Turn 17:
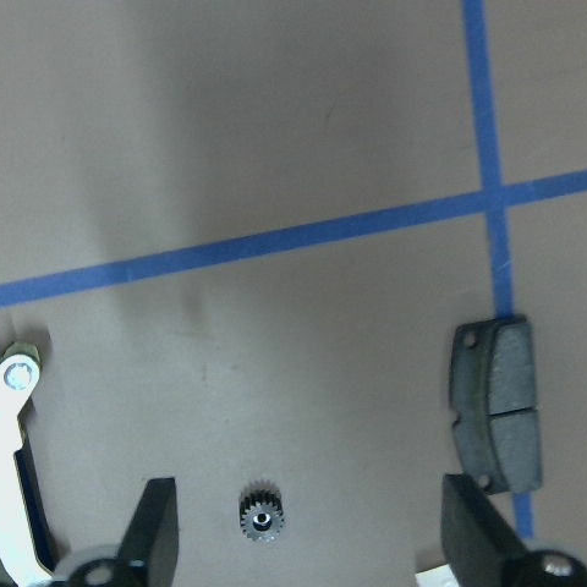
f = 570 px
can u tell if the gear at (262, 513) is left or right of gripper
left
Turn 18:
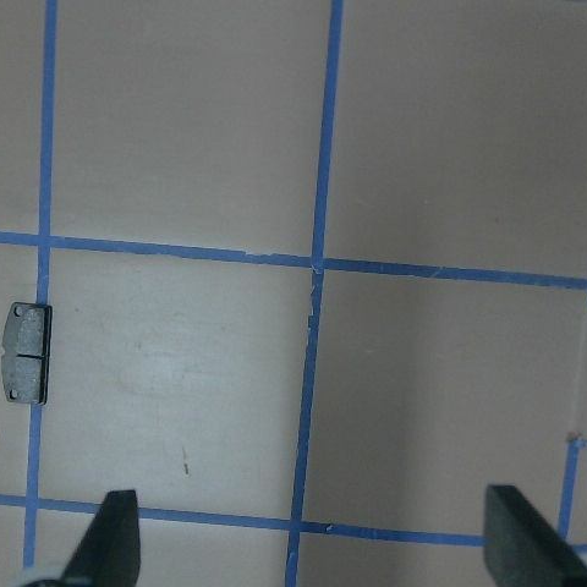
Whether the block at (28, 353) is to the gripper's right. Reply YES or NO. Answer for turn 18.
NO
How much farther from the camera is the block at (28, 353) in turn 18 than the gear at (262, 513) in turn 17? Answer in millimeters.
224 mm
